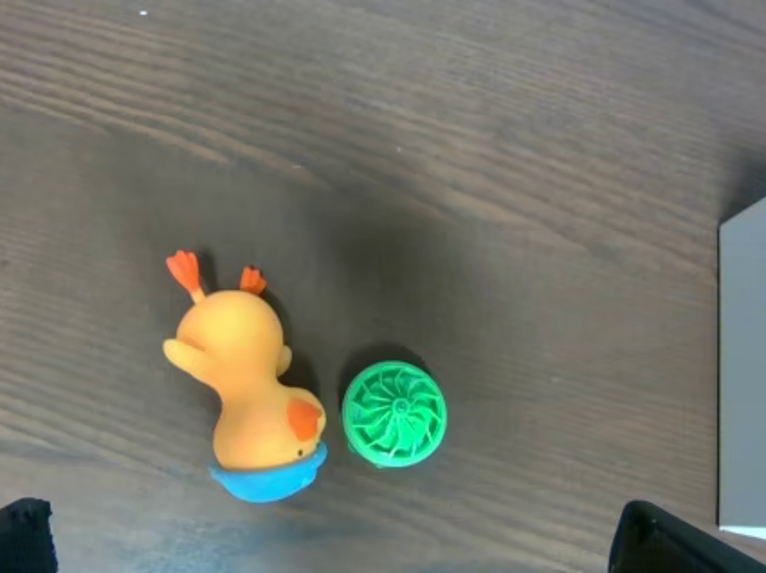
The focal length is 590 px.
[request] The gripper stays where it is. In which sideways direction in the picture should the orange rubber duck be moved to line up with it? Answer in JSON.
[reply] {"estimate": "right"}
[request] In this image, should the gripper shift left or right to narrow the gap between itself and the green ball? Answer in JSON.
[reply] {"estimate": "right"}
